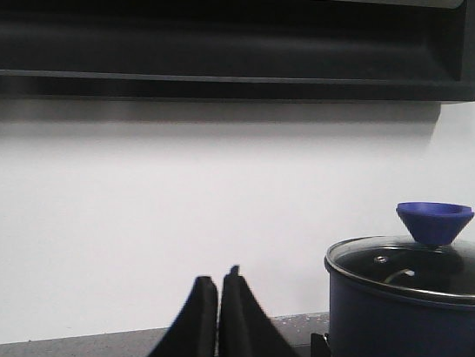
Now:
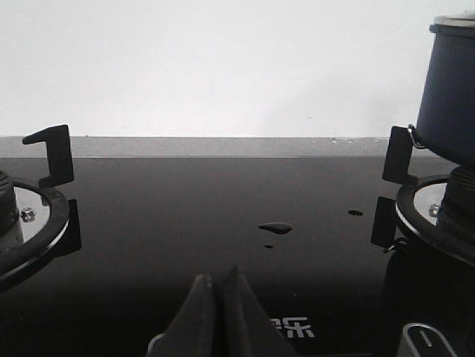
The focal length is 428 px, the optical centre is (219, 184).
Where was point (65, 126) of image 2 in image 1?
out of view
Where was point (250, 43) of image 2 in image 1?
[185, 242]
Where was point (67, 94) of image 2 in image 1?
[11, 303]
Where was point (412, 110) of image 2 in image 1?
hidden
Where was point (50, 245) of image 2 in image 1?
out of view
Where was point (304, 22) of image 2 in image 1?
[230, 222]
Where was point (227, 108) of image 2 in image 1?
[168, 300]
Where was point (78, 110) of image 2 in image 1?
[22, 317]
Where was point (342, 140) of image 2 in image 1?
[276, 320]
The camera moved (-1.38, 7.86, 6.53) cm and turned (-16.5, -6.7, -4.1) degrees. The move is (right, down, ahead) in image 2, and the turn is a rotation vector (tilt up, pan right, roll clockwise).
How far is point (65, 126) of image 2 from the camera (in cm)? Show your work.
Same point in image 1: out of view, so can't triangulate
Depth by eye ≈ 35.1 cm
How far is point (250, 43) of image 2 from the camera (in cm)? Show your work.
Same point in image 1: (185, 242)
Lens distortion: small
Corrected for the turn = (185, 242) rotated by (16.5, 6.7, 4.1) degrees = (236, 117)
Shift in y = 117 - 43 = 74 px
Pixels from centre = 117 - 184 = -67 px
Depth = (focal length × move down - pixels from centre × move ahead) / shift = (428 × 7.86 - (-67) × 6.53) / 74 = (3364.08 - (-437.51)) / 74 = 3801.59 / 74 = 51.4 cm
